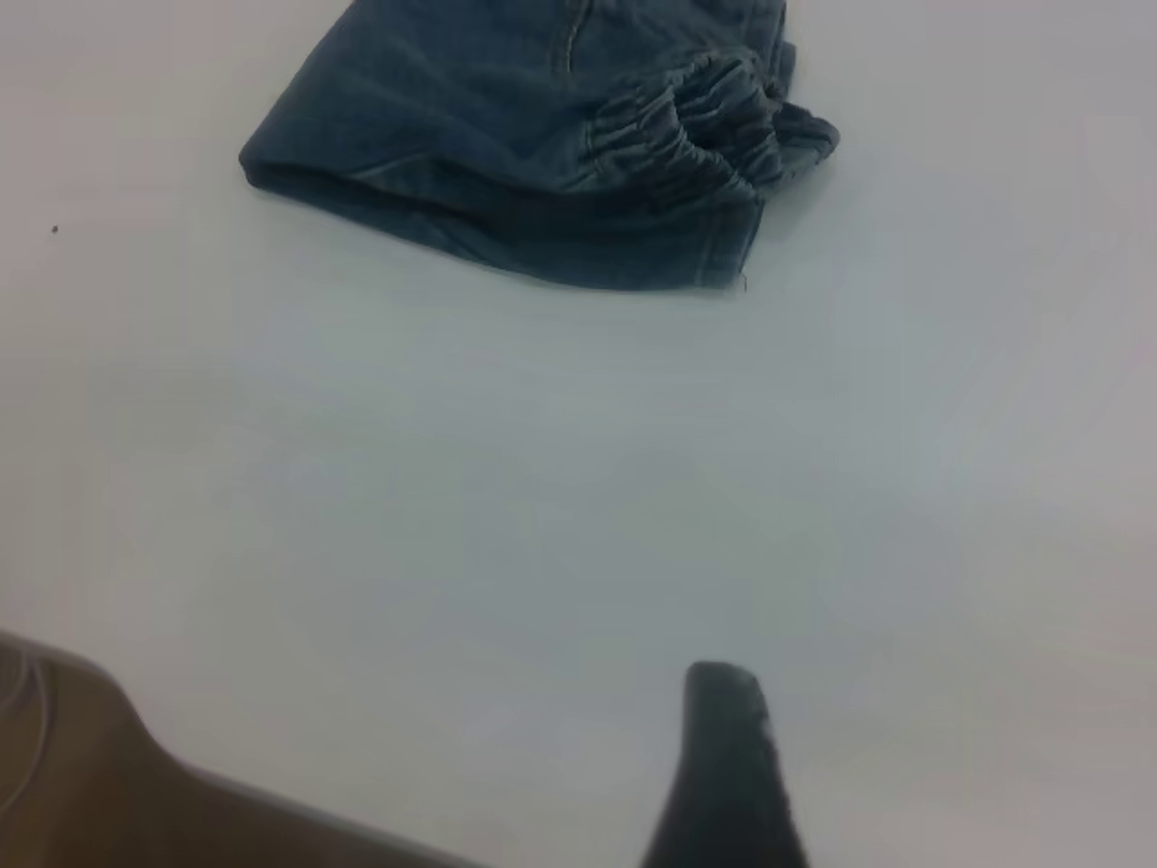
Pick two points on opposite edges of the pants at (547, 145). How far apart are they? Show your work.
Actual size ≈ 29.2 cm
Edge pixels: (244, 145), (836, 145)
Apparent size = 836 − 244 = 592 px
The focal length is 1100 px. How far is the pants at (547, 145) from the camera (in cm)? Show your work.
Distance from the camera = focal length × actual size / apparent size = 1100 × 29.2 / 592 = 54.3 cm
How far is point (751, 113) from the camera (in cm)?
49.9
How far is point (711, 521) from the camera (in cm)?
46.5
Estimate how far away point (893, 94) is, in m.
0.610
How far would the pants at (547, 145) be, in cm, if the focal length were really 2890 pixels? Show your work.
Distance from the camera = focal length × actual size / apparent size = 2890 × 29.2 / 592 = 142.5 cm
